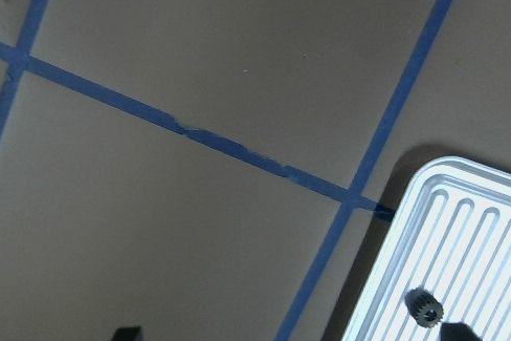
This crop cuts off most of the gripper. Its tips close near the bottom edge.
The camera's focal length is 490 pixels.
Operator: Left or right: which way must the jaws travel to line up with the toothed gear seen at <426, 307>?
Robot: right
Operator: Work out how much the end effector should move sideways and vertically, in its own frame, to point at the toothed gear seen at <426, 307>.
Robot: Right by 11.2 centimeters, down by 6.7 centimeters
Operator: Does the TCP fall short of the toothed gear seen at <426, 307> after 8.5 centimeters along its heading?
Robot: Yes
